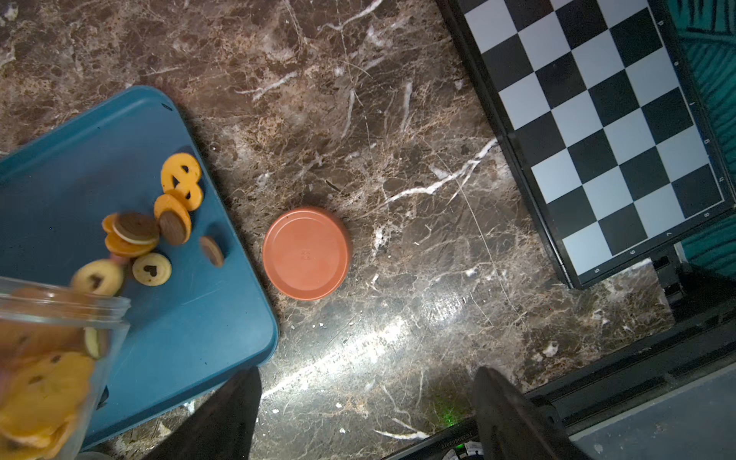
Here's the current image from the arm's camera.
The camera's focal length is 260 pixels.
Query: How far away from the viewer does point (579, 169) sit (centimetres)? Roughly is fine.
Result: ~21 cm
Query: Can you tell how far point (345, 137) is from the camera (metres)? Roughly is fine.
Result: ~0.25 m
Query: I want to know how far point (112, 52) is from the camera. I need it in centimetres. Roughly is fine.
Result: ~24 cm
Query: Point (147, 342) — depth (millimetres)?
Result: ~258 mm
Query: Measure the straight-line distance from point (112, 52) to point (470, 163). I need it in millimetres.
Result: ~354 mm
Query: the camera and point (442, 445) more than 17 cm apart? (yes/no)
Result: yes
